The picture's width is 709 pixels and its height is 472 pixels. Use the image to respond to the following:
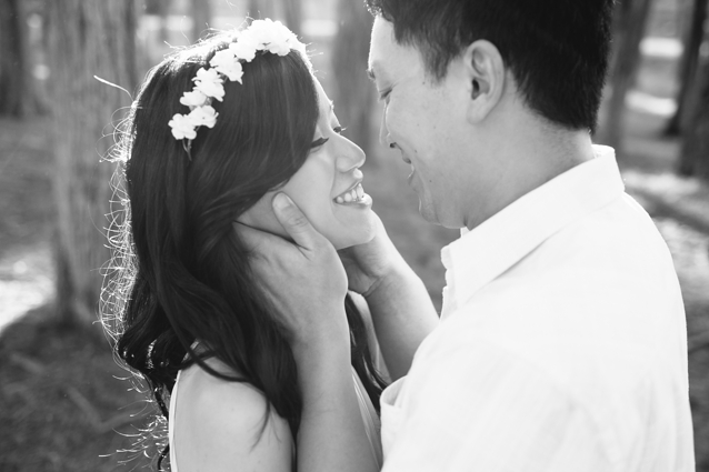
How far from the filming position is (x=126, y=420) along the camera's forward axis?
431 cm

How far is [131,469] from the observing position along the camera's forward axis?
3.92 meters

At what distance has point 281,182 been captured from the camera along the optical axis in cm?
207

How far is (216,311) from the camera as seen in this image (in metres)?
2.01

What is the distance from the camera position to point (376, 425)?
2199 millimetres

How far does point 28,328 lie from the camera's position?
5.21 meters

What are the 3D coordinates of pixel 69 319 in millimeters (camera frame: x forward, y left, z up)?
(5094, 2117, -620)

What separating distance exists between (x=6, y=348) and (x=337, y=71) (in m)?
6.82

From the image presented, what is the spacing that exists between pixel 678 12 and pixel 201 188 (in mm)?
32312

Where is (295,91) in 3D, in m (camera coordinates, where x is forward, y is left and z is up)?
(2.10, 0.18, 0.44)

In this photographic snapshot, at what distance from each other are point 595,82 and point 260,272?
3.38 feet

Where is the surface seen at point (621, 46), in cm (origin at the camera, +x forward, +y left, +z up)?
(1234, -477, 339)

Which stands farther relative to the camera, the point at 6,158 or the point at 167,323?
the point at 6,158

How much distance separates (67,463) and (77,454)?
90 mm

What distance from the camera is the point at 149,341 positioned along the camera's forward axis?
223 centimetres

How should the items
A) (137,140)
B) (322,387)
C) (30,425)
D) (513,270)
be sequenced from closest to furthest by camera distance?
(513,270) → (322,387) → (137,140) → (30,425)

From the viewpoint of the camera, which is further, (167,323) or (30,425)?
(30,425)

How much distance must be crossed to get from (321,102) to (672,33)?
3297cm

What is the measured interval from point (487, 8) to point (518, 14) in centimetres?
7

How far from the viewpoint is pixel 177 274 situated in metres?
2.05

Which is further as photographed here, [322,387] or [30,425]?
[30,425]

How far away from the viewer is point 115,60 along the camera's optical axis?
176 inches

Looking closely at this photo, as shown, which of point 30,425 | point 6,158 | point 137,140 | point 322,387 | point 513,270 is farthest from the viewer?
point 6,158
